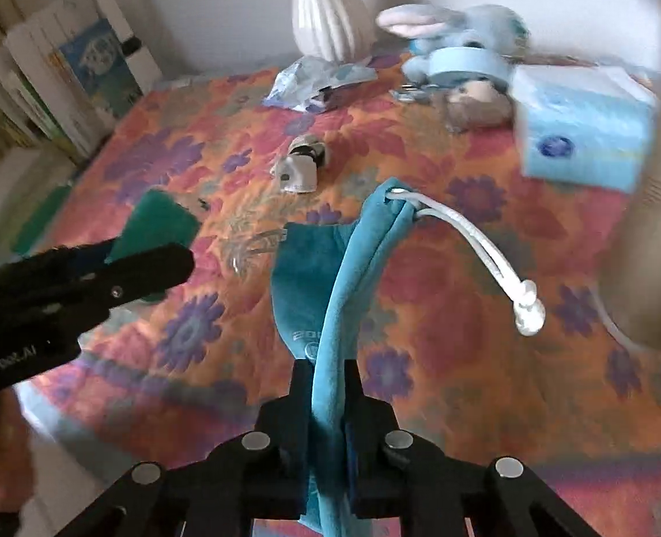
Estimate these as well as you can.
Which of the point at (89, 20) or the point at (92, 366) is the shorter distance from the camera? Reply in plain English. The point at (92, 366), by the look of it.
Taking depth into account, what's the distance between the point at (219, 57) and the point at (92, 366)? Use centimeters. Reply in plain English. Estimated: 53.7 centimeters.
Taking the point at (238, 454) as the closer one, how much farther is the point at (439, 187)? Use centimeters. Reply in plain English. Looks like 15.8 centimeters.
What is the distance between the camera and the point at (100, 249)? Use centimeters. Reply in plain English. Its depth is about 15.0 centimeters.
